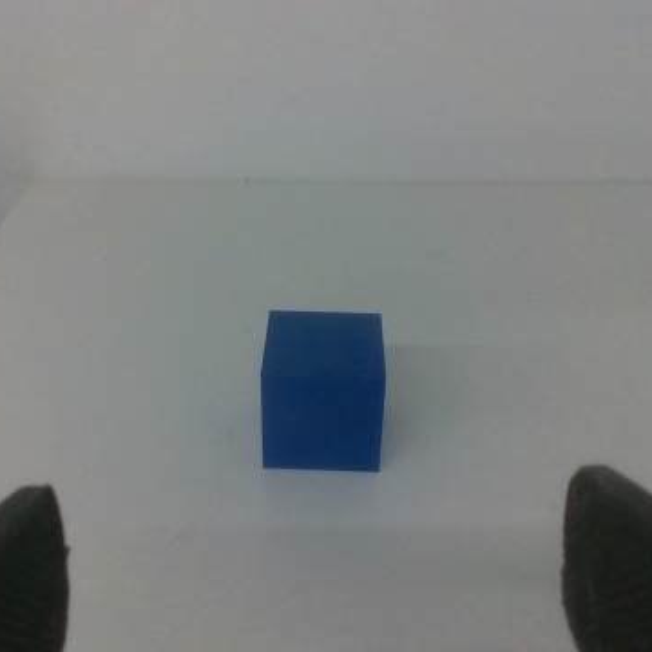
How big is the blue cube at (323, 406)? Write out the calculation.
Actual span ≈ 6.7 cm
Edges: (323, 314), (323, 468)
Apparent span = 468 - 314 = 154 px
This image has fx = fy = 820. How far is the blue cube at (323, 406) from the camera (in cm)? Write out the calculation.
Depth = focal length × actual span / apparent span = 820 × 6.7 / 154 = 35.7 cm
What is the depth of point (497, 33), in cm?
57.1
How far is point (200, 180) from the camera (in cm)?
63.1
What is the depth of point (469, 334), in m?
0.445
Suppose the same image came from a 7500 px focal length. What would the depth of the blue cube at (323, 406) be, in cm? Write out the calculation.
Depth = focal length × actual span / apparent span = 7500 × 6.7 / 154 = 326.3 cm
